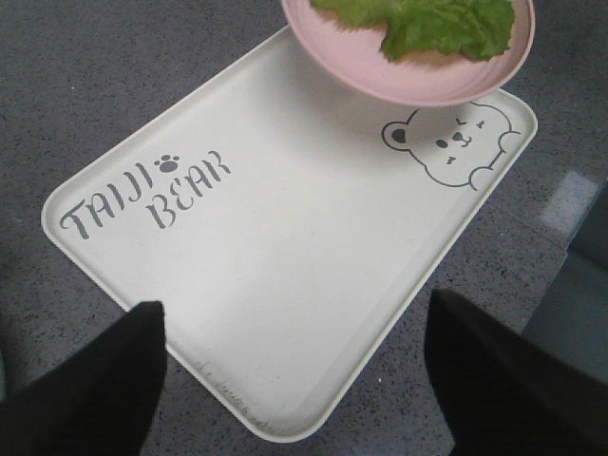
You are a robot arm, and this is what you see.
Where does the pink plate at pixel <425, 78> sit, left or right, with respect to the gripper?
Right!
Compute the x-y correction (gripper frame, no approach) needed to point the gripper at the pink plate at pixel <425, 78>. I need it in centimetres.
10.8 cm to the right, then 3.0 cm up.
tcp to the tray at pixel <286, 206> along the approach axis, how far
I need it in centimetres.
25.9 cm.
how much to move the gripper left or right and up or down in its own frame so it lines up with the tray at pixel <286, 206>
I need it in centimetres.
0.1 cm to the left, then 7.0 cm down.
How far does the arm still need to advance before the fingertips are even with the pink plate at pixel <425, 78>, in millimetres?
Approx. 278 mm.
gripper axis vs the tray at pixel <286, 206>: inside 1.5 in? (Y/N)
N.
